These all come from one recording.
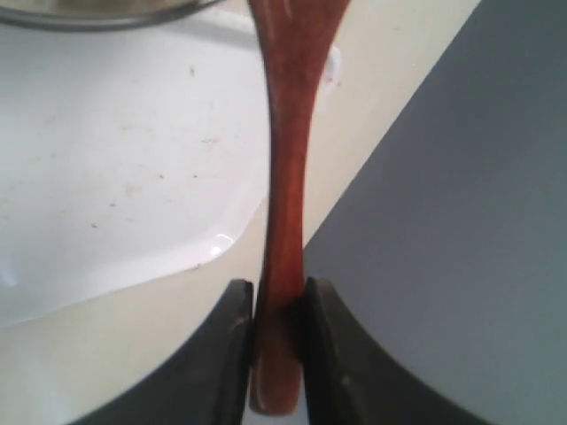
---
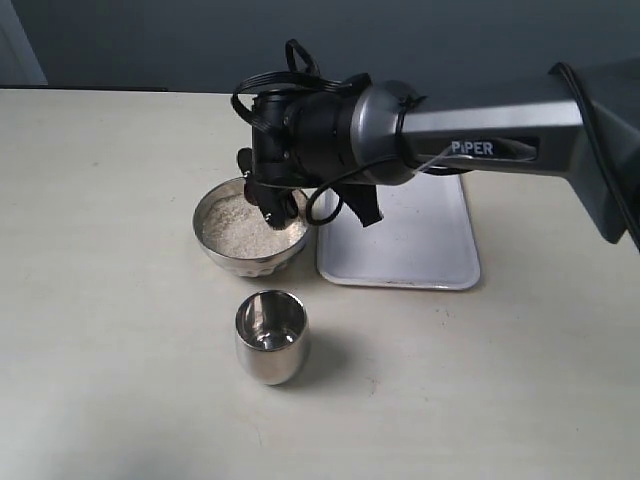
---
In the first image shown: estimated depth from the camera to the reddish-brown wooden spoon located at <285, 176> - 92 millimeters
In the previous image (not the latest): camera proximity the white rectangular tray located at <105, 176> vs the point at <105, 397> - The white rectangular tray located at <105, 176>
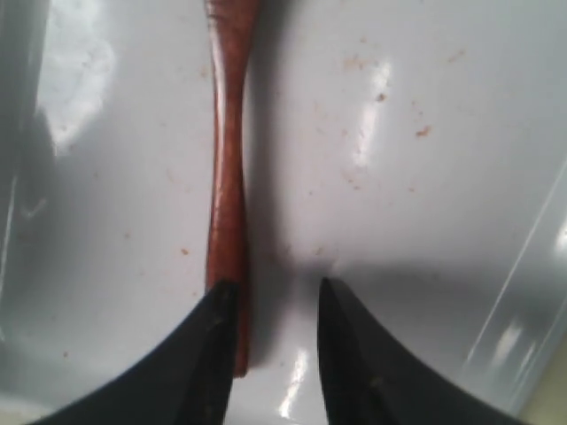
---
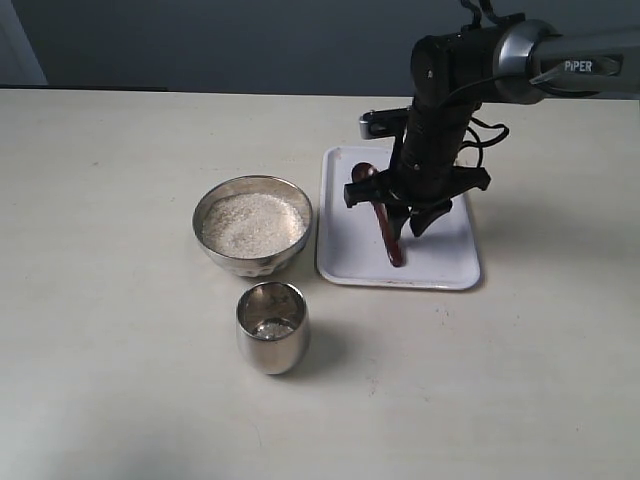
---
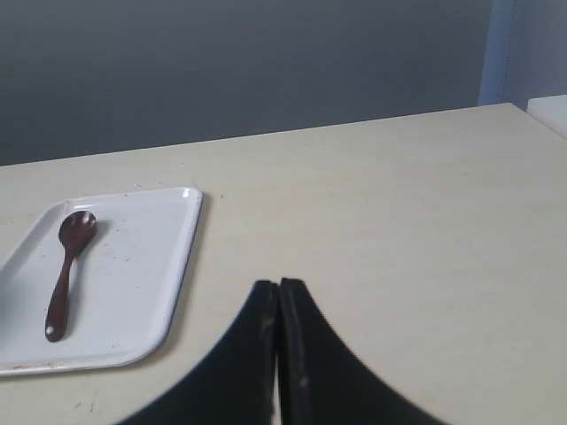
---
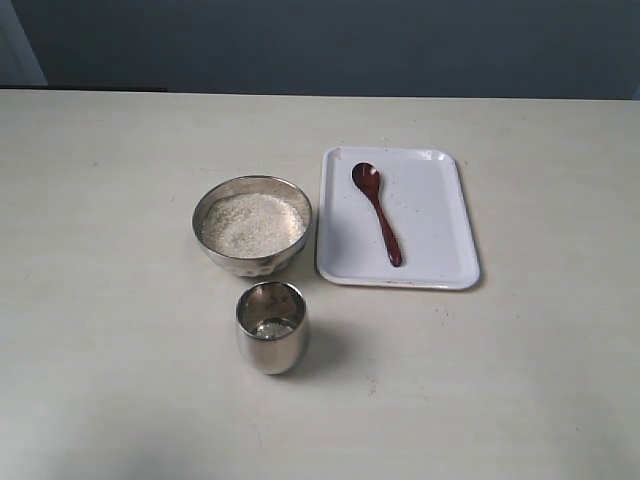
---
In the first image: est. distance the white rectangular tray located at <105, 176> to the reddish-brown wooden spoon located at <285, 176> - 151 millimeters
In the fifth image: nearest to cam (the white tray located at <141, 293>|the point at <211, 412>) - The point at <211, 412>
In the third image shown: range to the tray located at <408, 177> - 131 millimeters
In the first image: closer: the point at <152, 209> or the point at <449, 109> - The point at <152, 209>
